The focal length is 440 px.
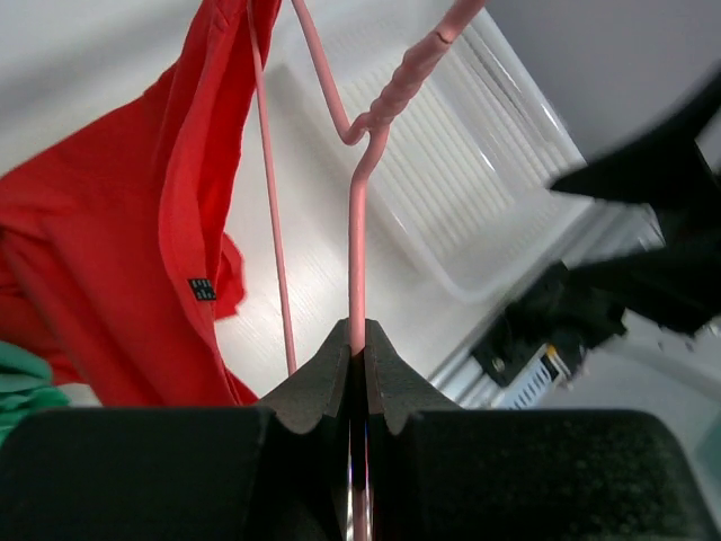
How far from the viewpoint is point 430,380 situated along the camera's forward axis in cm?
54.4

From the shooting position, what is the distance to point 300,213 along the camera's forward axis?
0.523 metres

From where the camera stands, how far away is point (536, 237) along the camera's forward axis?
0.531 metres

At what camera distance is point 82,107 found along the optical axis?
463 mm

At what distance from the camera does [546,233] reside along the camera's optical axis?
1.724ft

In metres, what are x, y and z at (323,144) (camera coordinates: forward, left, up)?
(0.547, 0.048, 0.164)

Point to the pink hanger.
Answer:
(358, 225)

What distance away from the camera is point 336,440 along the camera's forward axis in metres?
0.073

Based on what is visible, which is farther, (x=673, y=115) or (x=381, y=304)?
(x=381, y=304)

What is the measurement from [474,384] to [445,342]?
0.068 meters

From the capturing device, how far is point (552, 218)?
557mm

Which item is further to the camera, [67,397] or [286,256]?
[286,256]

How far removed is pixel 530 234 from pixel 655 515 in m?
0.559

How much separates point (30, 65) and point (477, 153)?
0.531 meters

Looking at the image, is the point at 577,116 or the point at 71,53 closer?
the point at 71,53

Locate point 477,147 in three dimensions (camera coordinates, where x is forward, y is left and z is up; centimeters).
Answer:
(61.8, -16.0, 18.3)

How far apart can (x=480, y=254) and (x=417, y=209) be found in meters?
0.106

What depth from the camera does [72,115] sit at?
1.503ft
